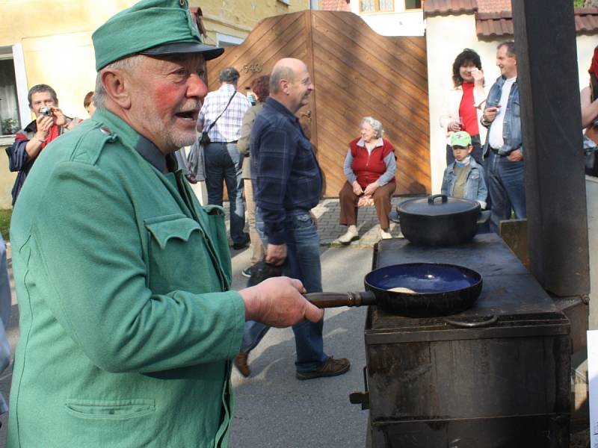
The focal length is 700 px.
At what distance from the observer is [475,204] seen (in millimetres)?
3568

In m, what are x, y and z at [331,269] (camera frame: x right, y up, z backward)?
(0.33, -0.47, -7.12)

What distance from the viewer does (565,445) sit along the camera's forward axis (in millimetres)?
2562

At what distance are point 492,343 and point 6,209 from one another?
11.1m

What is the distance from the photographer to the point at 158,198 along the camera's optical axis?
165cm

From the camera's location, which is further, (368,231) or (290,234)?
(368,231)

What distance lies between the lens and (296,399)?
14.1 ft

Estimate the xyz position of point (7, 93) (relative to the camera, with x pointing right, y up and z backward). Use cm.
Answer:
(-519, 232, -1248)

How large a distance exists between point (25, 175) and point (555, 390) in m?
4.54

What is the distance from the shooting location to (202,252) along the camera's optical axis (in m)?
1.71

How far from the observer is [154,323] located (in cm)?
148

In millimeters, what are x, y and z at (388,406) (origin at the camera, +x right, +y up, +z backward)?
(330, -675, -2588)

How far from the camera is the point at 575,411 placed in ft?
10.4

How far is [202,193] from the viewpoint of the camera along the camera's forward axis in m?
10.4

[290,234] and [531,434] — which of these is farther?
[290,234]

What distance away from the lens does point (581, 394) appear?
10.3 ft

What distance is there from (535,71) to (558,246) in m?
0.75

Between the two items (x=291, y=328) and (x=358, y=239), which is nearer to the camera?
(x=291, y=328)

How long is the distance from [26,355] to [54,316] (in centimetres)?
17

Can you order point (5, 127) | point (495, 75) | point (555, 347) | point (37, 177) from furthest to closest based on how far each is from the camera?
point (5, 127) > point (495, 75) > point (555, 347) > point (37, 177)

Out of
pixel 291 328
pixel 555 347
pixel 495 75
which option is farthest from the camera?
pixel 495 75

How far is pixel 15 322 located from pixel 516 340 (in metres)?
4.69

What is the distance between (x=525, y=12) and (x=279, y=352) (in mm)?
3060
